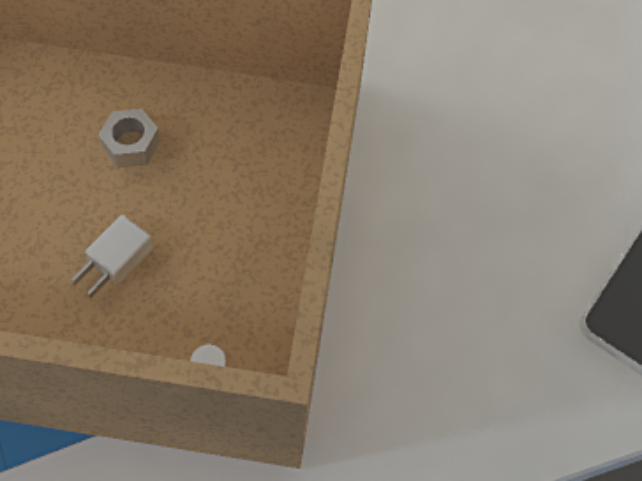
**Please give distance of the surface at (286, 201) from the nut @ (124, 125). I need it in cm. No need to be exact.**
12 cm

**So is the nut @ (124, 125) further from the camera than 90 cm, would you say?**
no

**how far is the surface at (13, 187) from the surface at (268, 302) in real life
I need it in cm. No need to be exact.**
18 cm

**distance from camera to the surface at (268, 302), in cm? No need to be exact.**
58 cm

**How far do you reckon the surface at (235, 23) is from the surface at (556, 205), in cm? No need to be exact.**
24 cm

